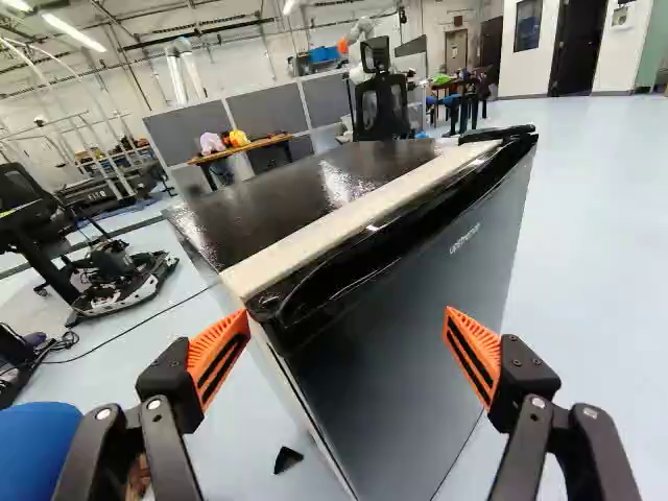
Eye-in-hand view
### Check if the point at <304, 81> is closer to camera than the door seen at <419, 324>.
no

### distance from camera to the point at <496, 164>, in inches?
12.6

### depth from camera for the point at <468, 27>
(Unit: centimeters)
642.7

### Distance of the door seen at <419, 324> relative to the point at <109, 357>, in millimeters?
1812

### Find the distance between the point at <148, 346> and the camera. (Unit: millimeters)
1355

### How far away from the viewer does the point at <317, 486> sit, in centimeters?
71.0

